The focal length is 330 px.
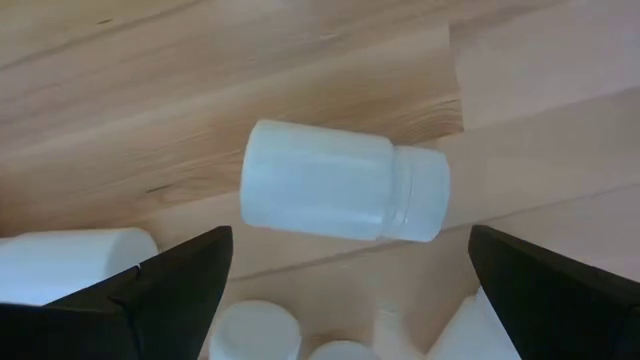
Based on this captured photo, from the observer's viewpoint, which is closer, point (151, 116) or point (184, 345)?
point (184, 345)

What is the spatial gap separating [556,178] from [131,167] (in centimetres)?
19.2

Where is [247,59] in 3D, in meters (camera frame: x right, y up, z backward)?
(-0.030, 0.050, -0.132)

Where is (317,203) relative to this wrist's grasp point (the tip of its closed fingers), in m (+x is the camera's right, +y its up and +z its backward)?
(-0.012, 0.011, -0.002)

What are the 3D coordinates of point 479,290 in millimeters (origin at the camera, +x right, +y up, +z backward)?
(75, -51, -153)

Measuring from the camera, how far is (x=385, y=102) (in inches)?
5.35

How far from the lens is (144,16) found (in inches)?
5.02

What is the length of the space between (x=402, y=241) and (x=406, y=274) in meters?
0.02

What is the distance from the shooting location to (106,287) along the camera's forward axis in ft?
0.21

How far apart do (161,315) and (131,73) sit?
109mm

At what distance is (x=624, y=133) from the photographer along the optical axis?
138 mm

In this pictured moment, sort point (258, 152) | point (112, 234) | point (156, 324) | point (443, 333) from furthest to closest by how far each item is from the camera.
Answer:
point (443, 333) → point (112, 234) → point (258, 152) → point (156, 324)

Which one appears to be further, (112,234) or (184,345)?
(112,234)

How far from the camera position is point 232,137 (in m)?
0.14

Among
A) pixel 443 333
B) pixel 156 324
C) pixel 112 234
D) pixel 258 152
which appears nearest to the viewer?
pixel 156 324

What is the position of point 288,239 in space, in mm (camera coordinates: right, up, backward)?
(-16, -28, -156)

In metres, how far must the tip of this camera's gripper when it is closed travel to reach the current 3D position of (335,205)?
0.01

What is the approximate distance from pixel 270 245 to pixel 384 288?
0.06 metres

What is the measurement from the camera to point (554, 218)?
5.92 inches

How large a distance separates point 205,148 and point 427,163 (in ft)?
0.31

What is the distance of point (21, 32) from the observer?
130 millimetres

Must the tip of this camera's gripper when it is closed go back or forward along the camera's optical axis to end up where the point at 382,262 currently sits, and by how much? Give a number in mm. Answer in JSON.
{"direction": "forward", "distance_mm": 50}

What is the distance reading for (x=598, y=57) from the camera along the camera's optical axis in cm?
12.9

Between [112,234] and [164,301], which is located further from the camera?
[112,234]

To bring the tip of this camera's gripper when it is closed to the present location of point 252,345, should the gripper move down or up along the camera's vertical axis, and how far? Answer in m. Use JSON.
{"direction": "down", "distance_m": 0.050}

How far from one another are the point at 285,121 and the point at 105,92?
78 mm

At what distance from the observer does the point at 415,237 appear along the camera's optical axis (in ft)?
0.39
